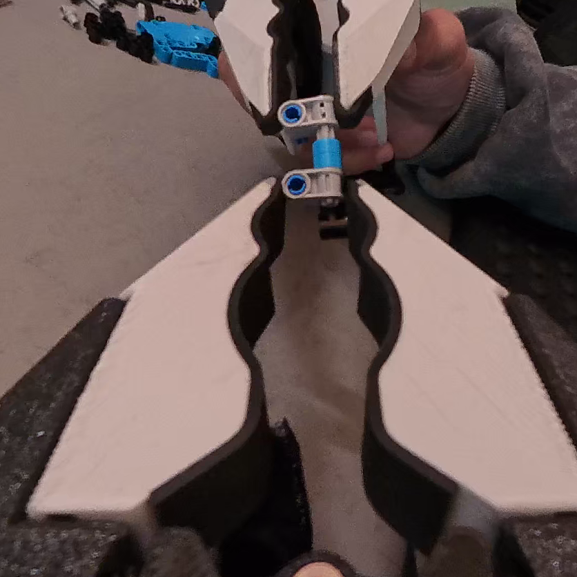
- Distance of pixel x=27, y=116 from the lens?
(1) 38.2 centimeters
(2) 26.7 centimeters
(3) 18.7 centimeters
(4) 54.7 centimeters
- (2)
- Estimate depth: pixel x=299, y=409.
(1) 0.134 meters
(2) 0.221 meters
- (2)
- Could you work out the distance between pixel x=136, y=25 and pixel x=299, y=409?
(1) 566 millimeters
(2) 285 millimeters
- (2)
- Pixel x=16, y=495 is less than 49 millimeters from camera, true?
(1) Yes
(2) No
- (2)
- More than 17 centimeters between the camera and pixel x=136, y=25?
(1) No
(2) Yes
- (2)
